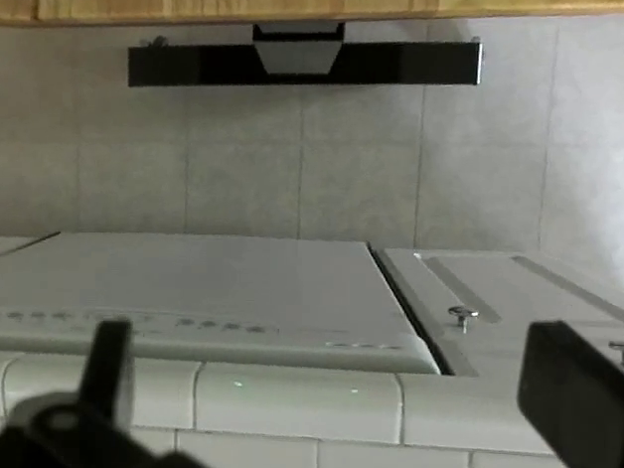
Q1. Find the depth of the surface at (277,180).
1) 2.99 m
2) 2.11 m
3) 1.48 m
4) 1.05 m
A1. 3

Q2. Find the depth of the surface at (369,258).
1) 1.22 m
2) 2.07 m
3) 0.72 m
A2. 1

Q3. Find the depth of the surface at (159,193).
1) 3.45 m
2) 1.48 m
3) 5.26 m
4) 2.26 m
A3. 2

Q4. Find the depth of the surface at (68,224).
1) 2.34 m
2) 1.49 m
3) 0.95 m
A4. 2

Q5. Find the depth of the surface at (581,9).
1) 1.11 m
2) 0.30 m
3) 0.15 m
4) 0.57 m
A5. 4

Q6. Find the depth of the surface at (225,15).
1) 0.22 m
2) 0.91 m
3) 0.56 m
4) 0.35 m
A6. 3

